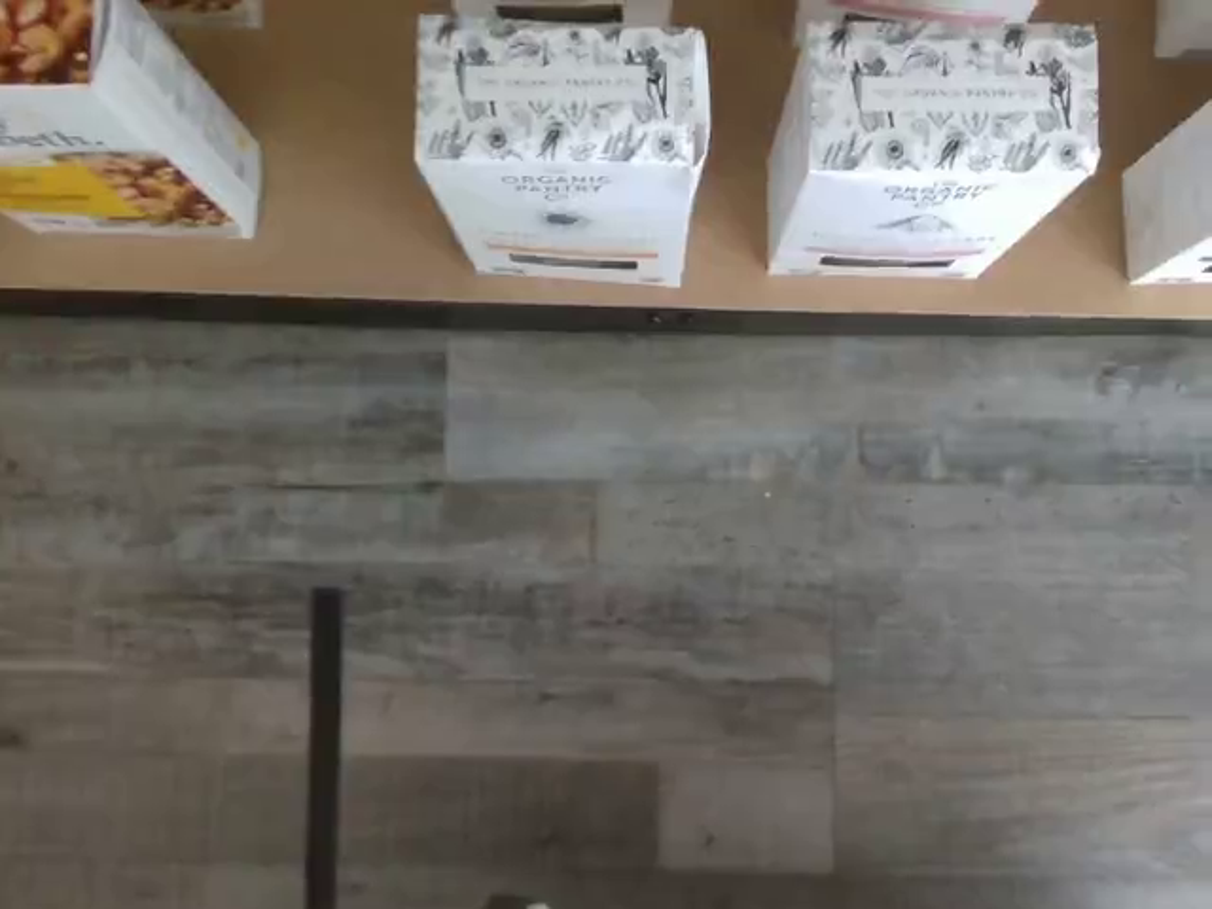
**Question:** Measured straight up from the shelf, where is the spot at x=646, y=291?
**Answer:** It's 0mm up.

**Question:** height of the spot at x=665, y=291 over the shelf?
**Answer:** It's 0mm up.

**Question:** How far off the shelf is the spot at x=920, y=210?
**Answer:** Its height is 132mm.

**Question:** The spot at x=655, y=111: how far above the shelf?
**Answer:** It's 188mm up.

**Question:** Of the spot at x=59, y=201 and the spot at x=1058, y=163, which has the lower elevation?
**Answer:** The spot at x=59, y=201 is lower.

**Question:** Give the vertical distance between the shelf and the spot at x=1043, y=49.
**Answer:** It's 184mm up.

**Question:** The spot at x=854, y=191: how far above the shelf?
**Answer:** Its height is 157mm.

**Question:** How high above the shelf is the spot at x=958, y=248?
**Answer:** It's 71mm up.

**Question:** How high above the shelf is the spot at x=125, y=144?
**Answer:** Its height is 142mm.

